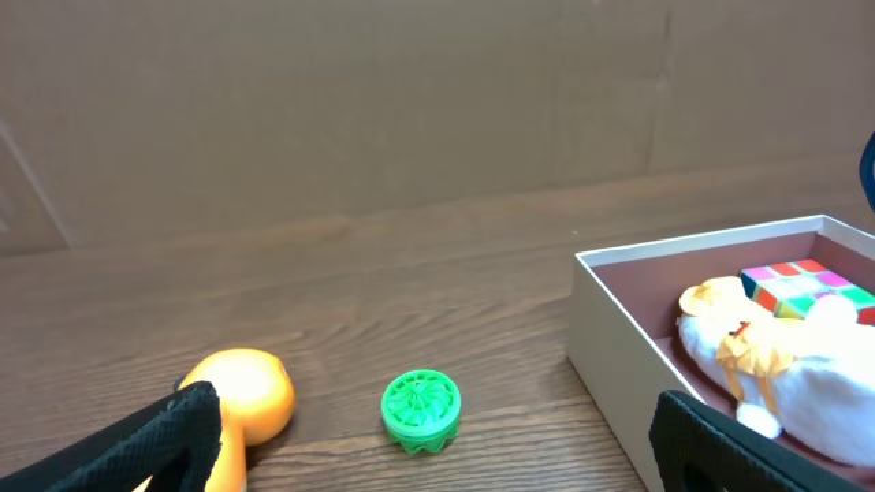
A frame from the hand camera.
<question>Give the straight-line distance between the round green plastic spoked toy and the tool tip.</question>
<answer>8.0 inches</answer>
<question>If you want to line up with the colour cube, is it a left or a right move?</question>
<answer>right</answer>
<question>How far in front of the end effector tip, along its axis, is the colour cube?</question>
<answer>7.4 inches</answer>
